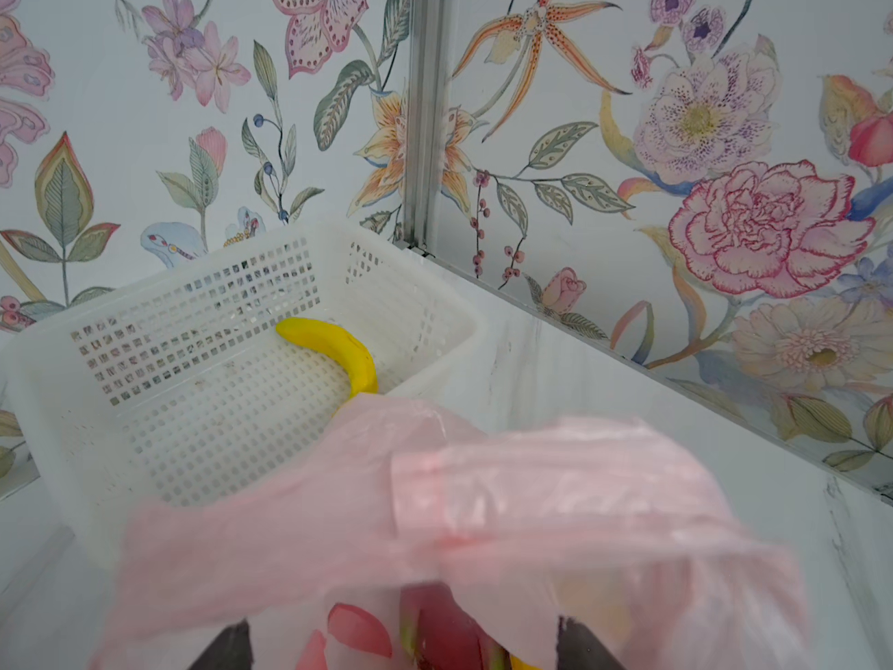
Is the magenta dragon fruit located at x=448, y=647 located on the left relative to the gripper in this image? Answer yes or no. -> no
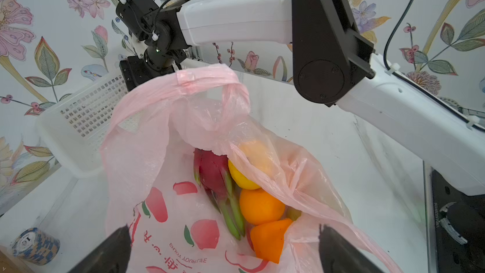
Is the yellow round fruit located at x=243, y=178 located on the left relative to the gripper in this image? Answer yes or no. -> no
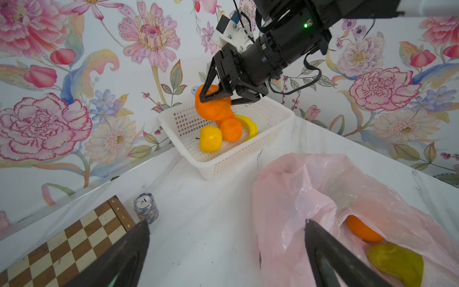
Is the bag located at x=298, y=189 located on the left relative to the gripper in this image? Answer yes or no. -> no
